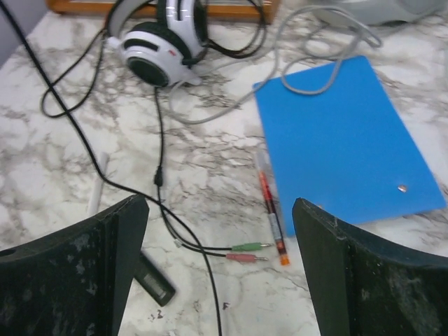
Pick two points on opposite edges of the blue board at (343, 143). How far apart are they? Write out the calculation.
Physical size ≈ 16.0 cm
Edges: (270, 160), (407, 130)
Size in the image = √((407 − 270)² + (160 − 130)²) = 140 px
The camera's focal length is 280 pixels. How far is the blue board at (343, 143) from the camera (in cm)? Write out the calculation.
Depth = focal length × physical size / size in the image = 280 × 16.0 / 140 = 32.0 cm
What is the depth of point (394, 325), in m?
0.064
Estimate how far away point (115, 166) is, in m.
0.412
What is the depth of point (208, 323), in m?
0.301
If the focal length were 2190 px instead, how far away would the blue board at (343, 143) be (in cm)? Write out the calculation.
Depth = focal length × physical size / size in the image = 2190 × 16.0 / 140 = 250.3 cm
